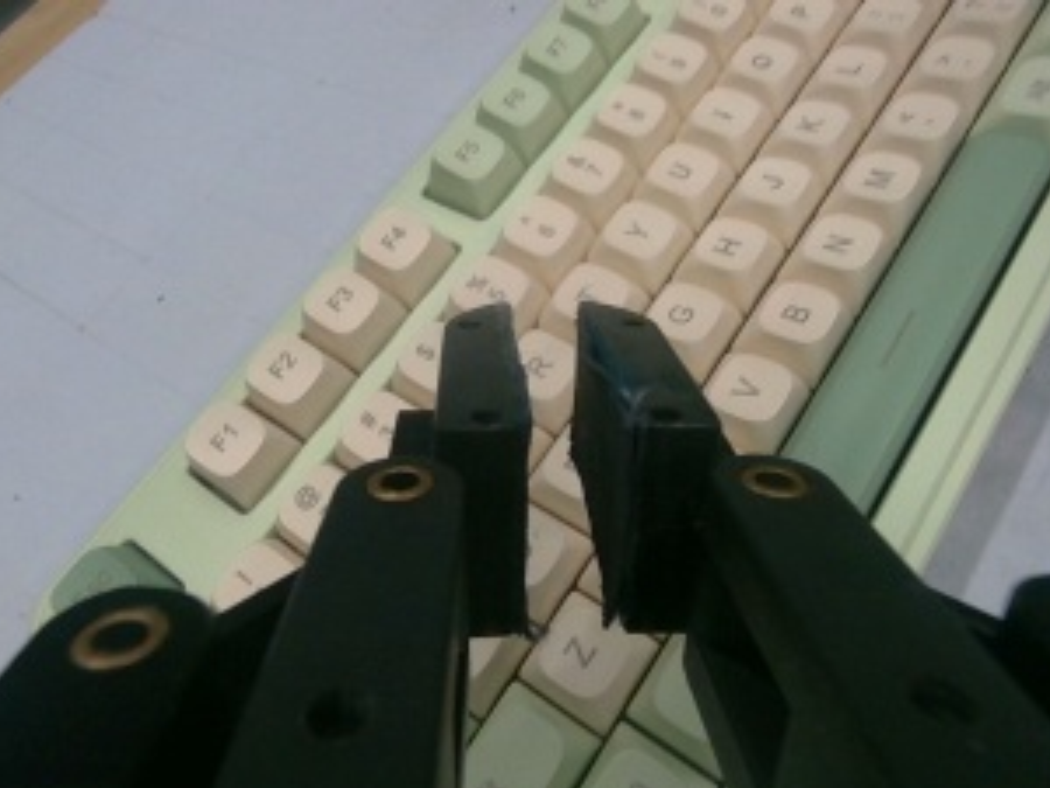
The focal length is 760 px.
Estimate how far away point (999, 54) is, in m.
0.17
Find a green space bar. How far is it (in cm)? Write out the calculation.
Position in the image: (887, 372)
Opposite edges: (883, 281), (968, 330)
Apparent size = sqrt((968 - 883)^2 + (330 - 281)^2) = 98 px
Actual size: about 1.7 cm
Depth = focal length * actual size / apparent size = 760 * 1.7 / 98 = 13.2 cm
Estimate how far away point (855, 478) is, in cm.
12.9
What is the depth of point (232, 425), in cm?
15.6
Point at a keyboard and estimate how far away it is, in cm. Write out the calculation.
Position in the image: (810, 176)
Opposite edges: (413, 168), (942, 517)
Apparent size = sqrt((942 - 413)^2 + (517 - 168)^2) = 634 px
Actual size: about 13.9 cm
Depth = focal length * actual size / apparent size = 760 * 13.9 / 634 = 16.7 cm
